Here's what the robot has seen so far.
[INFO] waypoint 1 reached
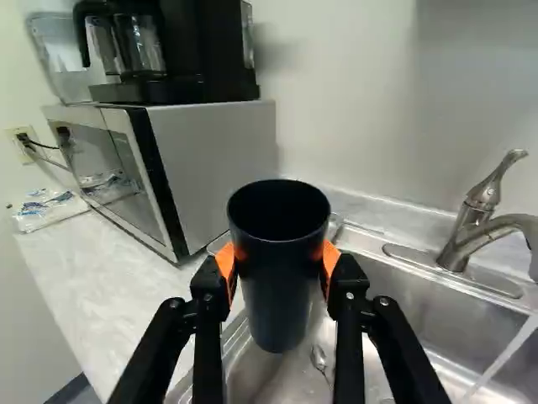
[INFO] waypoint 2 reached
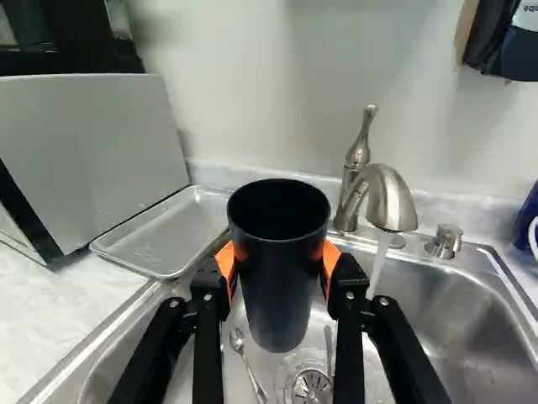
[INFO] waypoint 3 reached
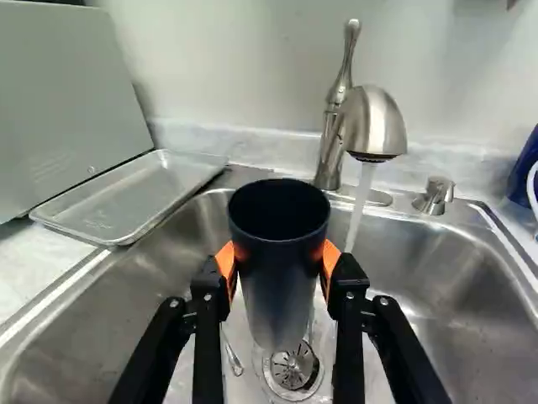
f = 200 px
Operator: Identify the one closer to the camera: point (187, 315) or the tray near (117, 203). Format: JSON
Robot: {"answer": "point (187, 315)"}
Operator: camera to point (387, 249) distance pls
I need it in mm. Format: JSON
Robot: {"answer_mm": 395}
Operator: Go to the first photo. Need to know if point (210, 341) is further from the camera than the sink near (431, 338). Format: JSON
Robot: {"answer": false}
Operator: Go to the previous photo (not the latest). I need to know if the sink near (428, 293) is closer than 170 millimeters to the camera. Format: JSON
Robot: {"answer": false}
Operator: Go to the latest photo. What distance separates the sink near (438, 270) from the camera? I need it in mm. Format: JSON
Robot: {"answer_mm": 366}
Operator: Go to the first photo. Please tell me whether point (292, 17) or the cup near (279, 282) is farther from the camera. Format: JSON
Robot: {"answer": "point (292, 17)"}
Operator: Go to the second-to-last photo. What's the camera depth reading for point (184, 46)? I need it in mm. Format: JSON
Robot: {"answer_mm": 498}
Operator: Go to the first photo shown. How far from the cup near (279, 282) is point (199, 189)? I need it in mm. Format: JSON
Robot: {"answer_mm": 323}
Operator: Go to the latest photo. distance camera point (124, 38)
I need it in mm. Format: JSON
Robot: {"answer_mm": 470}
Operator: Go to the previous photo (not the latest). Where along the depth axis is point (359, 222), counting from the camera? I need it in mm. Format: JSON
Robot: {"answer_mm": 502}
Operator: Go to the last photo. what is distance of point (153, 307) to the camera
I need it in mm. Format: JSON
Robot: {"answer_mm": 366}
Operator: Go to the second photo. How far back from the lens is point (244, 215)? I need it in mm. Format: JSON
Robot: {"answer_mm": 183}
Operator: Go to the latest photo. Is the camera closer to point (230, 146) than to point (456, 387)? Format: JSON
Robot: {"answer": false}
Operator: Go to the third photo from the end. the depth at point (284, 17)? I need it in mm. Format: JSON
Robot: {"answer_mm": 496}
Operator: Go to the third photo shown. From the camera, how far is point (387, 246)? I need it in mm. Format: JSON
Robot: {"answer_mm": 392}
